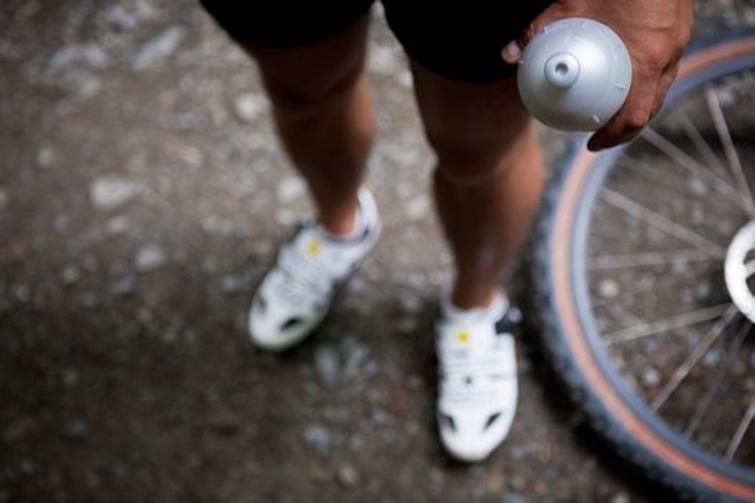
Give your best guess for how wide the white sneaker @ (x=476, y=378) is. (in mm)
The white sneaker @ (x=476, y=378): about 86 mm.
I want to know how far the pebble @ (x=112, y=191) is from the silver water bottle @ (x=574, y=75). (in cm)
Around 80.9 cm, point to point.
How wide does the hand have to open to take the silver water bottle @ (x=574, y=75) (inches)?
Probably around 3.0 in.
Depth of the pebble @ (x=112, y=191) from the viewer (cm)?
140.2 cm.
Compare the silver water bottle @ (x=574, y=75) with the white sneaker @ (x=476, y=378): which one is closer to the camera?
I'd say the silver water bottle.
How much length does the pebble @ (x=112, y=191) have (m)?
I'd say 0.069 m.
